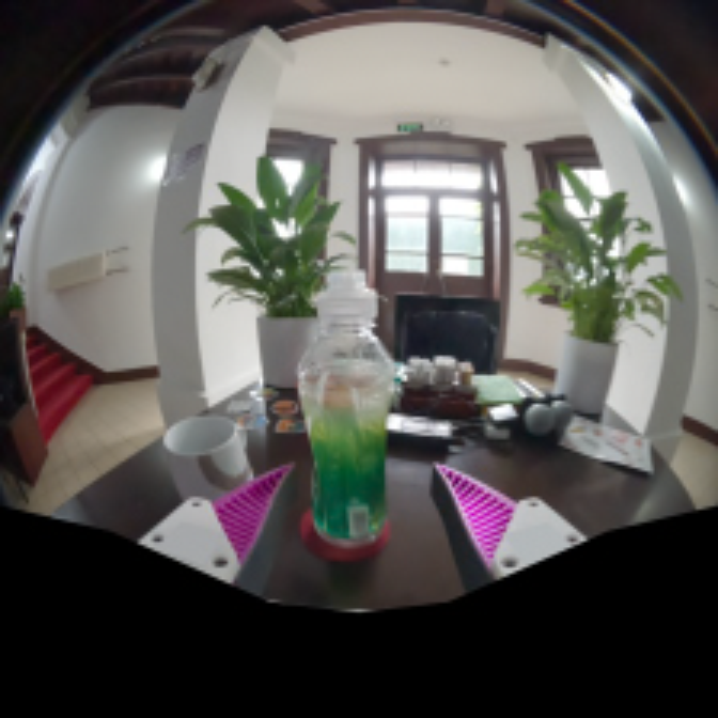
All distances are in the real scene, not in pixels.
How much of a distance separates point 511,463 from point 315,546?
283mm

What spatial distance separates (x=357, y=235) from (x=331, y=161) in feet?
3.703

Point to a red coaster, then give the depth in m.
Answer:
[344, 552], 0.205 m

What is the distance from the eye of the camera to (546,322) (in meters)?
2.784

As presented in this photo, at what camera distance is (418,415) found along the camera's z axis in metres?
0.481

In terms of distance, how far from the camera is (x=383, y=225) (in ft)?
10.995

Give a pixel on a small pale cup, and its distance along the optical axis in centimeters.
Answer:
(203, 443), 26.6 centimeters

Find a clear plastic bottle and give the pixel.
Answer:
[347,418]

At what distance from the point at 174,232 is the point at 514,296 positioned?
131.24 inches

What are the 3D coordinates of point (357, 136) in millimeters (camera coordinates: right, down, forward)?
(-45, -2871, 2778)

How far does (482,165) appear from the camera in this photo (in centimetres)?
270.9

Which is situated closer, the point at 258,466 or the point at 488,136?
the point at 258,466

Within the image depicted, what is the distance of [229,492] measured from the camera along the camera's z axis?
0.726 ft

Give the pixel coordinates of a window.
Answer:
(427, 209)

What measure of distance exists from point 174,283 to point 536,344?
11.600 feet

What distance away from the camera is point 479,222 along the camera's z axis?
3.003 meters

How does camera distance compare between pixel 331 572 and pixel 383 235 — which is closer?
pixel 331 572

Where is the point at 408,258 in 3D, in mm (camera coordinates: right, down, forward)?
(611, -1272, 3399)

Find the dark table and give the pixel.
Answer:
[129, 501]

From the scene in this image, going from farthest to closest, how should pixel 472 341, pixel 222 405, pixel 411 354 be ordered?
pixel 411 354, pixel 472 341, pixel 222 405

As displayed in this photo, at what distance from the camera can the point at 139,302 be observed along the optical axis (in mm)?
2271

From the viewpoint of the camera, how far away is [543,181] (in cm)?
221.0
